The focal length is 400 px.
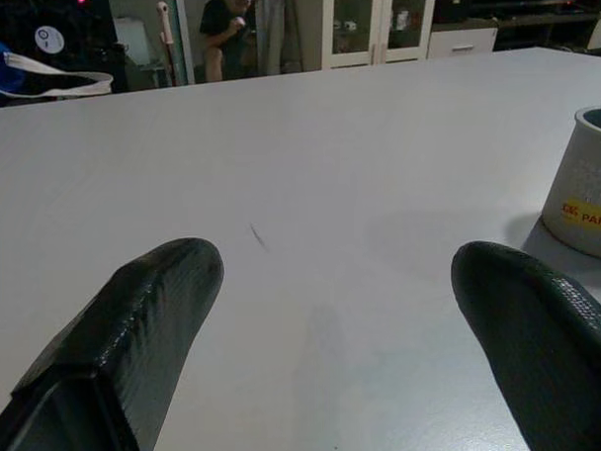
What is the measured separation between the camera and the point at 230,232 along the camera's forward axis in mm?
270

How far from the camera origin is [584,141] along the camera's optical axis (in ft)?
0.762

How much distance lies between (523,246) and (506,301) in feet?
0.661

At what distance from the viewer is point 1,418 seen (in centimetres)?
5.3

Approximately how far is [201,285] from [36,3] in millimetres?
990

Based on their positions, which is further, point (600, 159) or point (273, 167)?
point (273, 167)

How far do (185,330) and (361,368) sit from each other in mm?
111

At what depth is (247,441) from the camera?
150mm

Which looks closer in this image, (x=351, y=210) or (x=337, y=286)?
(x=337, y=286)

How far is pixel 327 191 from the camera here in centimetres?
32.0

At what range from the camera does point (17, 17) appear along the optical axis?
2.602 feet

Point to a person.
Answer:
(224, 30)

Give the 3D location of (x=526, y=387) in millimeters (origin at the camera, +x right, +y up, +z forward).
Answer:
(42, -30, 75)

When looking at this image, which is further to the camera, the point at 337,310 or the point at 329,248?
the point at 329,248

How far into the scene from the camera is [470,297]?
99mm

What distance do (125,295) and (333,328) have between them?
0.143 metres

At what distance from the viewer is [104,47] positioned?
0.911 m

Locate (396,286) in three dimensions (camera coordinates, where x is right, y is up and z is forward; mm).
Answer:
(54, -34, 224)
